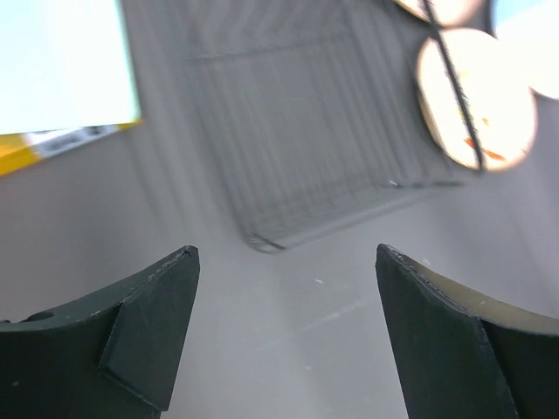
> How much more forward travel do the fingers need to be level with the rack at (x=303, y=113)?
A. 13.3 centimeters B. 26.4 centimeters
B
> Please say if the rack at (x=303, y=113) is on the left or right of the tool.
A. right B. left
A
